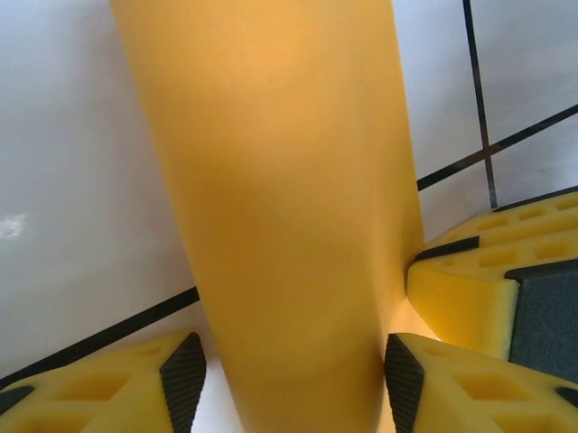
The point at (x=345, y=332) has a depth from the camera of 3.4 inches.
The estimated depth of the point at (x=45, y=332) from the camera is 3.1 inches.
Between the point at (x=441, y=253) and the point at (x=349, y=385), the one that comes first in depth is the point at (x=349, y=385).
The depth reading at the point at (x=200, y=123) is 2.5 inches.
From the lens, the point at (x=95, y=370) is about 2.8 inches away.
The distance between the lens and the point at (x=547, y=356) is 3.3 inches.
